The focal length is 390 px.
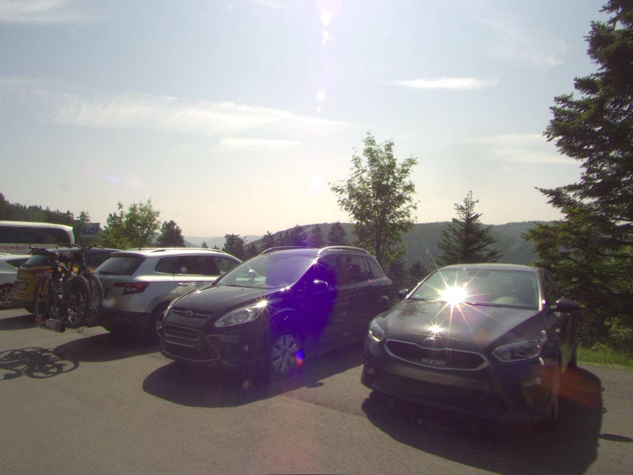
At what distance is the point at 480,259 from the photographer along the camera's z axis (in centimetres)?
1984

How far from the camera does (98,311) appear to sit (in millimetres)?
5443

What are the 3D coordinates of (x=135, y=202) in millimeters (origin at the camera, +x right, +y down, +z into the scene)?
(-10289, -1910, 21834)

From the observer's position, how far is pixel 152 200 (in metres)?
21.5

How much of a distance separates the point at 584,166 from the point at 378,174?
6345mm

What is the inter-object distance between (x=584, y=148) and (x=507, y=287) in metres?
6.01

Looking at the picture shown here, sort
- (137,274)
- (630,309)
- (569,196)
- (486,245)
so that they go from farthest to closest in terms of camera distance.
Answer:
1. (486,245)
2. (569,196)
3. (630,309)
4. (137,274)

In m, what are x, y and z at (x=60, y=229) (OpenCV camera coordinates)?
(-18.10, -0.56, 26.91)

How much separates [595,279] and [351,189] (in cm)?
627

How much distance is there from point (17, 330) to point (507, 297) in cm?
878

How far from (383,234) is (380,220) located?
0.94 m

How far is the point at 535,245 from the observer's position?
10.3 metres

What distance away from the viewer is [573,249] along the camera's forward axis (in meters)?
9.80

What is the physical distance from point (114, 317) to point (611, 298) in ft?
35.9

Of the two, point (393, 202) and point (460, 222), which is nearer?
point (393, 202)

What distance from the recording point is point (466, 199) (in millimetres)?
20464

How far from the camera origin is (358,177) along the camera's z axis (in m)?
10.2

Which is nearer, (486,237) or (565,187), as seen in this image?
(565,187)

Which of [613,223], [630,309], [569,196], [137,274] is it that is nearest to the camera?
[137,274]

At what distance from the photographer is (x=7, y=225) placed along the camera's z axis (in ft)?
81.5

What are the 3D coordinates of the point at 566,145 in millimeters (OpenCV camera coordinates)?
(6142, -2172, 9818)

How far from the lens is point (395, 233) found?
999 centimetres

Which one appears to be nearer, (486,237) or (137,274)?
(137,274)
